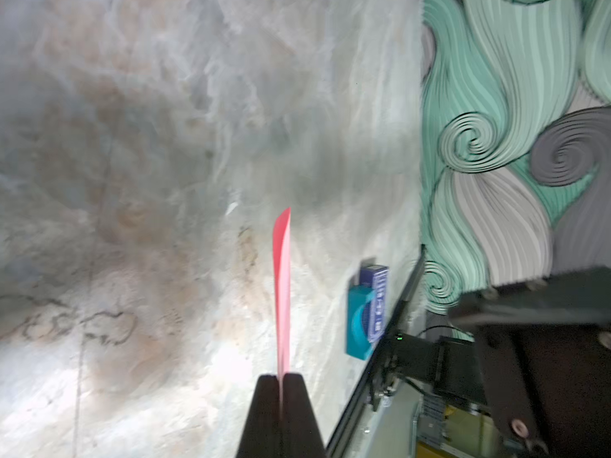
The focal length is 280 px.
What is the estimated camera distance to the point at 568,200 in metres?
0.58

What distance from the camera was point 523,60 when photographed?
53.4cm

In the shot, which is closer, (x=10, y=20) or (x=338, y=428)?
(x=10, y=20)

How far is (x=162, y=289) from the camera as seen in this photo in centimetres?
13.6

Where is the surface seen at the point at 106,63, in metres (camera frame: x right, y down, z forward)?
(-0.083, -0.064, 0.108)

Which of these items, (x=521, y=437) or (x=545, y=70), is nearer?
(x=521, y=437)

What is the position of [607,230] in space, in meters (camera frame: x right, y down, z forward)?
(0.549, 0.002, 0.570)

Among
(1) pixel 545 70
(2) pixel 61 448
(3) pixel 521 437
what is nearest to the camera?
(2) pixel 61 448

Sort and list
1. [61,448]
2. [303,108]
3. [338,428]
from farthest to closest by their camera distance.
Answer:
[338,428] > [303,108] > [61,448]

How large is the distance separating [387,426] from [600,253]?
50.9 cm

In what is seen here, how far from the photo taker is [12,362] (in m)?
0.09

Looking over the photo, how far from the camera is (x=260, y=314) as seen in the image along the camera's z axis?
0.20 m

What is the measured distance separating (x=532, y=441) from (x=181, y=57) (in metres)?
0.26

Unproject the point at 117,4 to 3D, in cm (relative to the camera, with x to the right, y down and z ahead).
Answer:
(-7.9, -8.8, 11.0)

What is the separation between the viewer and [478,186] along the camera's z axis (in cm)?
64.0

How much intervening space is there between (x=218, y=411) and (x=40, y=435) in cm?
9.6

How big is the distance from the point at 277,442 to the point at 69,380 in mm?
96

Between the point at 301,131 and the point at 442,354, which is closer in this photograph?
the point at 301,131

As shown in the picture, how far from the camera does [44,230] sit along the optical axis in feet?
0.31

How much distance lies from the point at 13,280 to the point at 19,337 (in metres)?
0.02

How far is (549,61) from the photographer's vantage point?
51.9 cm

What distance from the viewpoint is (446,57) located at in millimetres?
583

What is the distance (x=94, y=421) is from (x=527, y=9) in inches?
29.14
